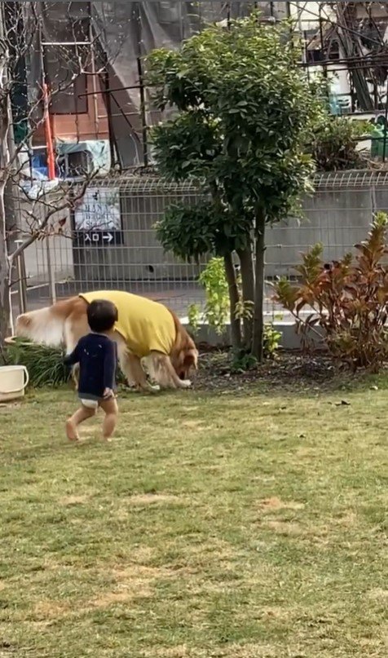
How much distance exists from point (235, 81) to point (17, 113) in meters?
5.94

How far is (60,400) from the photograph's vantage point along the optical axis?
825 cm

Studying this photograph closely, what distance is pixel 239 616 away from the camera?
3518 millimetres

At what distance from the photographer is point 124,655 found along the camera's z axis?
3.24 m

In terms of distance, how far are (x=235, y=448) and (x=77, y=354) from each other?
1.34 metres

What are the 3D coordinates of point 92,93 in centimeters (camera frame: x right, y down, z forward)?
(-181, -421, 1638)

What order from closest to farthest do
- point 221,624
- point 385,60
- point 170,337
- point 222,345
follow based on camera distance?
point 221,624, point 170,337, point 222,345, point 385,60

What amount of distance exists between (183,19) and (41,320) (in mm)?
11559

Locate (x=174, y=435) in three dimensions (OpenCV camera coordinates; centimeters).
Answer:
(-14, 77, 665)

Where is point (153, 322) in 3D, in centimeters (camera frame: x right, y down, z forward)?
(-36, -6, 812)

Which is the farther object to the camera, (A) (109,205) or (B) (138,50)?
(B) (138,50)

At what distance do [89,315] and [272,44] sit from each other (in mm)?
3518

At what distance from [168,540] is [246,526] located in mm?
425

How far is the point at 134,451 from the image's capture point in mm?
6211

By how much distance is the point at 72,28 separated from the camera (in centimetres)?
1673

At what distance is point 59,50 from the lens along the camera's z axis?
17.0 m

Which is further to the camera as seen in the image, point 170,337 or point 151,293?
point 151,293

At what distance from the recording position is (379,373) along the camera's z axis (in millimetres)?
8500

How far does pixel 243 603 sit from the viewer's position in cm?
364

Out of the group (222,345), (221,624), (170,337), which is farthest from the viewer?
(222,345)

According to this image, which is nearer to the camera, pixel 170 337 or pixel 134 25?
pixel 170 337

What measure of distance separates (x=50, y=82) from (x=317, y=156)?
561 cm

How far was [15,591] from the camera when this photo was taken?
3.88m
